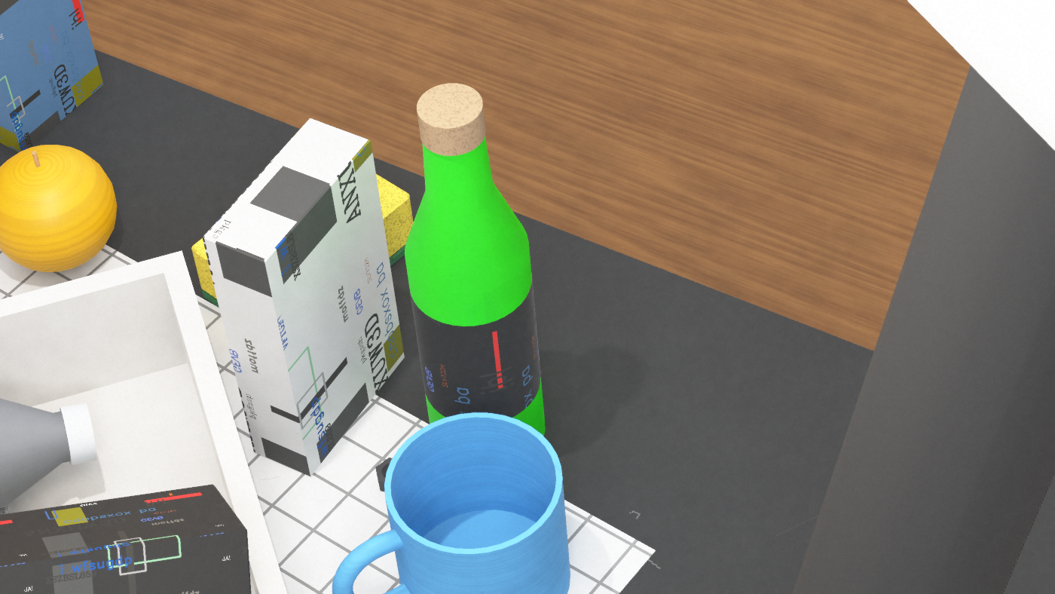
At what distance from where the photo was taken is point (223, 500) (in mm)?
1036

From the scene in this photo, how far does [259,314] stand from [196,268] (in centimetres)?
20.3

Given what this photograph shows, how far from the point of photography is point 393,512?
1.075 m

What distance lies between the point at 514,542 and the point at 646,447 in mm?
153

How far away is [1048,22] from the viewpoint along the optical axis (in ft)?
1.892

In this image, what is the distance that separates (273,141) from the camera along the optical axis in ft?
4.481

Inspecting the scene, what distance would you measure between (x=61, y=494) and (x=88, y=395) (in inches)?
2.63

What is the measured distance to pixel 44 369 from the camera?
1.215 meters

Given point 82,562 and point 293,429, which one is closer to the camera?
point 82,562

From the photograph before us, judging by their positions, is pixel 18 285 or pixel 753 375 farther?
pixel 18 285

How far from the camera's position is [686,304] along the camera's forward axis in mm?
1257

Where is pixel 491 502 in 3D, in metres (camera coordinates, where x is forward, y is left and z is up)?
(1.160, 0.018, -0.104)

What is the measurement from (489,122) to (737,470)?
1206 mm

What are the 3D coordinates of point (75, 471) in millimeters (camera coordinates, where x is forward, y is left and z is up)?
(1200, 236, -91)

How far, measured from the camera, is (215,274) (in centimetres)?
110.1

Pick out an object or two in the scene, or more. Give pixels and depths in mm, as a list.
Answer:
- bottle (470, 273): 1079 mm

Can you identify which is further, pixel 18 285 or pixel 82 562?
pixel 18 285

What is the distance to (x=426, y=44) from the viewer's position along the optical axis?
95.77 inches
